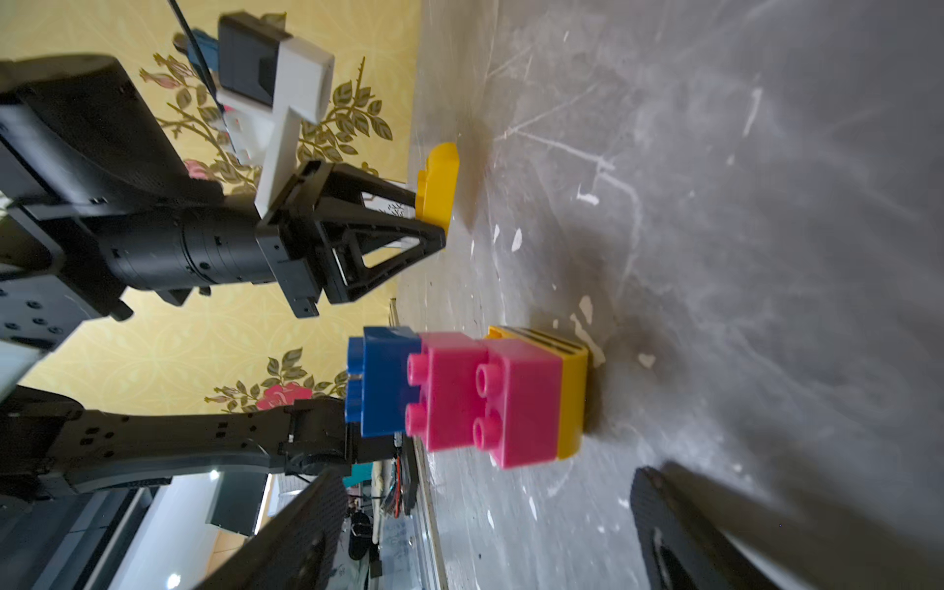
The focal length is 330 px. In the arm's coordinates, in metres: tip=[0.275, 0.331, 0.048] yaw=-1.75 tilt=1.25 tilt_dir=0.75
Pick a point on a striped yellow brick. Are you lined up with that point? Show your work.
Striped yellow brick: at (571, 398)
Spot straight below the gripper: (602, 467)
Error right in the picture ≈ 0.001 m
Error up in the picture ≈ 0.022 m
Picture right, in the arm's axes = (cos(yaw), sin(yaw)) = (cos(-1.75), sin(-1.75)) = (-0.178, -0.984)
Picture up, in the arm's axes = (-sin(yaw), cos(yaw)) = (0.984, -0.178)
Move = error right × picture right + error up × picture up = 0.001 × (-0.178, -0.984) + 0.022 × (0.984, -0.178) = (0.021, -0.005) m
Target = tip + move = (0.275, 0.331) + (0.021, -0.005) = (0.296, 0.326) m
Distance to move = √(0.021² + (-0.005)²) = 0.022 m
Lined up (within 0.02 m)? 0.022 ≥ 0.02, so no
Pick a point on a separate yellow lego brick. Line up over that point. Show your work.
Separate yellow lego brick: at (436, 189)
Spot straight below the gripper: (602, 467)
Error right in the picture ≈ -0.099 m
Error up in the picture ≈ 0.126 m
Picture right, in the arm's axes = (cos(yaw), sin(yaw)) = (cos(-1.75), sin(-1.75)) = (-0.178, -0.984)
Picture up, in the arm's axes = (-sin(yaw), cos(yaw)) = (0.984, -0.178)
Move = error right × picture right + error up × picture up = -0.099 × (-0.178, -0.984) + 0.126 × (0.984, -0.178) = (0.142, 0.075) m
Target = tip + move = (0.275, 0.331) + (0.142, 0.075) = (0.417, 0.406) m
Distance to move = √(0.142² + 0.075²) = 0.161 m
Already lined up (within 0.02 m)? 0.161 ≥ 0.02, so no
